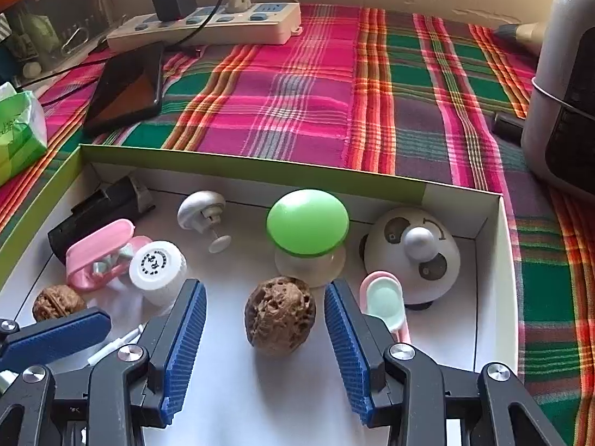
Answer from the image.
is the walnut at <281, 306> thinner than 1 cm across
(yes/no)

No

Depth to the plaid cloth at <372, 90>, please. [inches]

About 10 in from the camera.

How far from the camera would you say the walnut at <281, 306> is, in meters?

0.11 m, roughly.

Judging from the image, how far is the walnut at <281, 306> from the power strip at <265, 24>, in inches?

11 in

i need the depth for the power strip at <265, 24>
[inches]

Looks like 12 in.

